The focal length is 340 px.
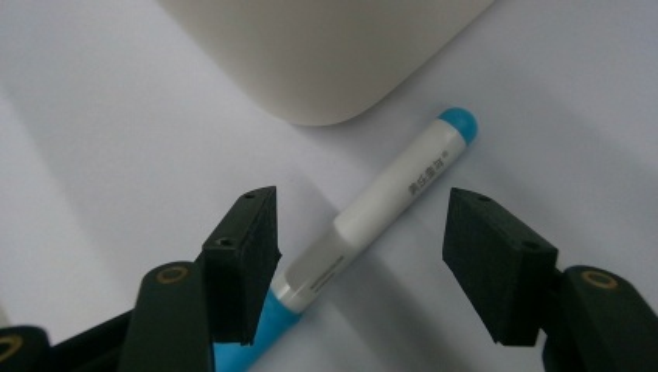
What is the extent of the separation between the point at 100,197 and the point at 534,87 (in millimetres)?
184

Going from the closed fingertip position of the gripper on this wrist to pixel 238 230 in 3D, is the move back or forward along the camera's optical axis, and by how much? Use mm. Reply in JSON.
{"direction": "back", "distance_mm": 39}

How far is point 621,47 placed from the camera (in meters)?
0.122

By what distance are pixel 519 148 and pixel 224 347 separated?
0.122m

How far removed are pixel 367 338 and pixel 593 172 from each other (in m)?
0.096

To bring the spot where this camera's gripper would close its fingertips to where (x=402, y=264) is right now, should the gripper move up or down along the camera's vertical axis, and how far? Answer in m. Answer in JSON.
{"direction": "down", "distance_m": 0.021}

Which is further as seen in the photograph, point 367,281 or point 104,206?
point 104,206

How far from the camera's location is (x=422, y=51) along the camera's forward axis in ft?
0.370

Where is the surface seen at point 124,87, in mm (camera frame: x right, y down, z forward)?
(-97, -47, 160)

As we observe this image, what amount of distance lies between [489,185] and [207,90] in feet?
0.406

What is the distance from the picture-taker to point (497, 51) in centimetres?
13.0

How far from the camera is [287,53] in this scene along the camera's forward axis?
7.9 centimetres

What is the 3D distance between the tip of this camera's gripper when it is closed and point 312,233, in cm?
2.4

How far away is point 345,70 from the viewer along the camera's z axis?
0.094 meters

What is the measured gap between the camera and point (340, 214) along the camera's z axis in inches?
4.56

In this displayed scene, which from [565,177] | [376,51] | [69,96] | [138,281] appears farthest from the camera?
[69,96]

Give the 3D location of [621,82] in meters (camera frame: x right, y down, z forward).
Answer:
(0.104, -0.037, 0.119)

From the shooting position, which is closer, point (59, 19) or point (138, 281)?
point (138, 281)

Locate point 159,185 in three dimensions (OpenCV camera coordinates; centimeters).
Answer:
(-7.3, 0.0, 14.4)

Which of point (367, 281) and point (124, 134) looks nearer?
point (367, 281)

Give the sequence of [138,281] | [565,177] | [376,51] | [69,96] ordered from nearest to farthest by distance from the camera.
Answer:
[376,51] < [565,177] < [138,281] < [69,96]

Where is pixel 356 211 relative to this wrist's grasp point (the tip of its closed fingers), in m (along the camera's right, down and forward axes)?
(0.000, 0.002, 0.001)

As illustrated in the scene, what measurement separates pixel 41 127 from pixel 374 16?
0.174 m

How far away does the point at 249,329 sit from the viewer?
72 millimetres

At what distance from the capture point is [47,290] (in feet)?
0.468

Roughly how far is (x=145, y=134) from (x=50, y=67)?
73mm

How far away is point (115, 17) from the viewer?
172mm
